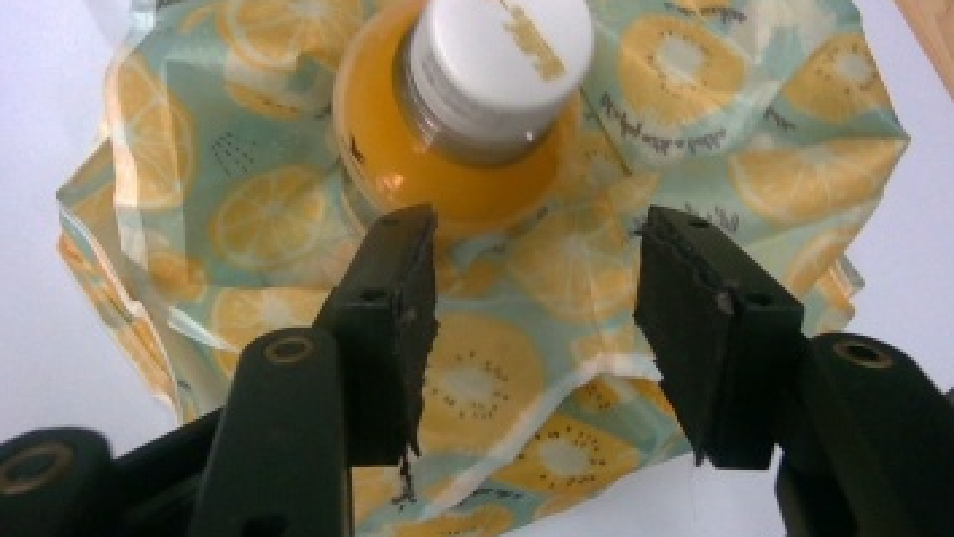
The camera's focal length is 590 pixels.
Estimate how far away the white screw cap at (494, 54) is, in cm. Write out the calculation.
True size ≈ 3.0 cm
Opposite edges: (423, 12), (568, 99)
Size in pixels = √((568 − 423)² + (99 − 12)²) = 169 px
Distance = focal length × true size ÷ size in pixels = 590 × 3.0 ÷ 169 = 10.5 cm
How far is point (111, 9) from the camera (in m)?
0.242
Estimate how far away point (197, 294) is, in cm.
20.6
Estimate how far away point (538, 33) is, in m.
0.105
